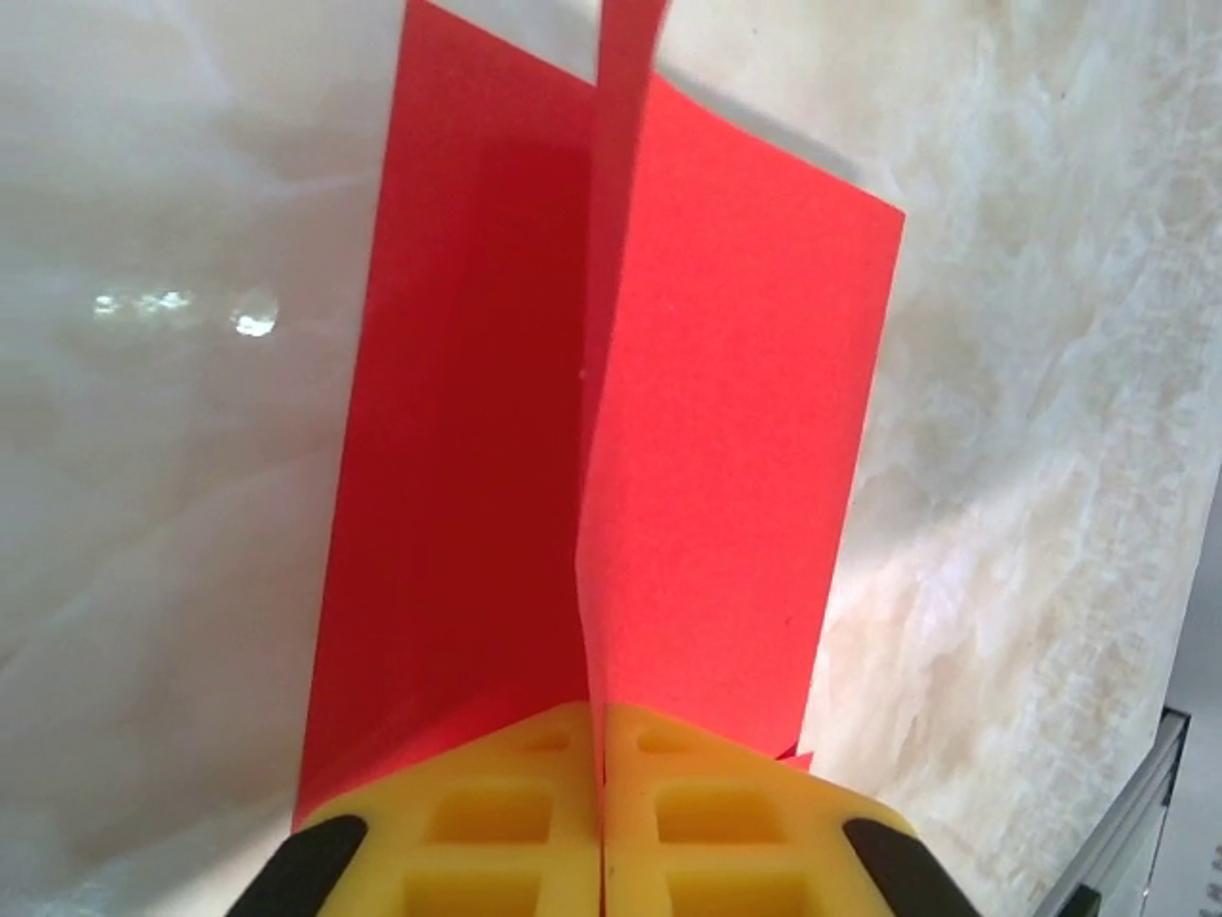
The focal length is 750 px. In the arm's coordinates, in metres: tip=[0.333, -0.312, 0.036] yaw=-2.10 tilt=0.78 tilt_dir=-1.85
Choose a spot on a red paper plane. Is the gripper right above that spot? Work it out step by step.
Red paper plane: at (726, 421)
Where the gripper would land: (511, 678)
Error right in the image: about 0.045 m
Error up in the image: about 0.031 m
Image right, in the arm's axes = (cos(yaw), sin(yaw)) = (cos(-2.10), sin(-2.10)) = (-0.505, -0.863)
Image up, in the arm's axes = (-sin(yaw), cos(yaw)) = (0.863, -0.505)
Move = error right * image right + error up * image up = 0.045 * (-0.505, -0.863) + 0.031 * (0.863, -0.505) = (0.004, -0.054) m
New position = tip + move = (0.333, -0.312) + (0.004, -0.054) = (0.337, -0.366) m
Length of the move = sqrt(0.004^2 + (-0.054)^2) = 0.054 m
Lined up (within 0.02 m)? 0.054 >= 0.02, so no
